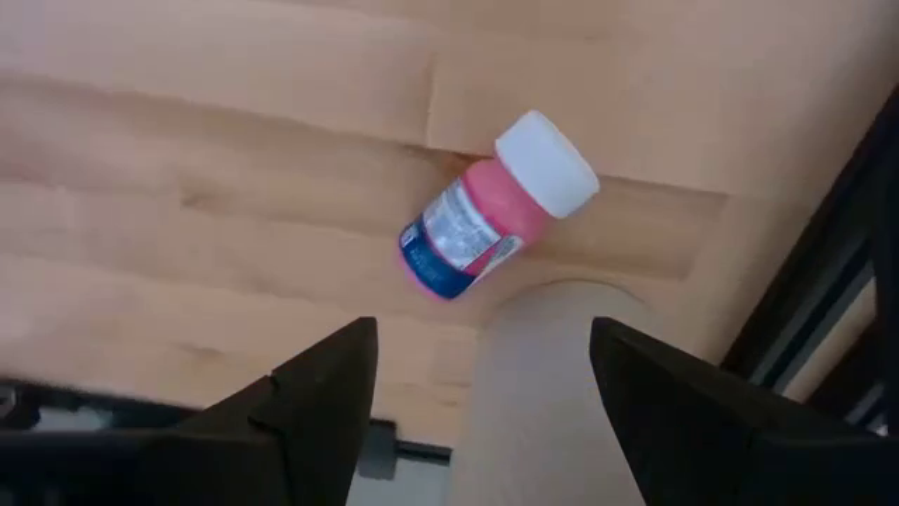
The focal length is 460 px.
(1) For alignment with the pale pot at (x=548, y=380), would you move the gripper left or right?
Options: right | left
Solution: right
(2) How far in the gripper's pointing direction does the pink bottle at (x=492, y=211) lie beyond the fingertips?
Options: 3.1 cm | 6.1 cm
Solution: 6.1 cm
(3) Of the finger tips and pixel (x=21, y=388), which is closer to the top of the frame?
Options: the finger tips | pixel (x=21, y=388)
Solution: the finger tips
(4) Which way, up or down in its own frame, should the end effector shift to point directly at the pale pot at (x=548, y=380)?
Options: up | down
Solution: down
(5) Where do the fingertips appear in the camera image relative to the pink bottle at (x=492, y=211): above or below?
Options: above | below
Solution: below
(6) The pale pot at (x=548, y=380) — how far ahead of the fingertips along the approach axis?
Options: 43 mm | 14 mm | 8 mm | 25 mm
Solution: 43 mm
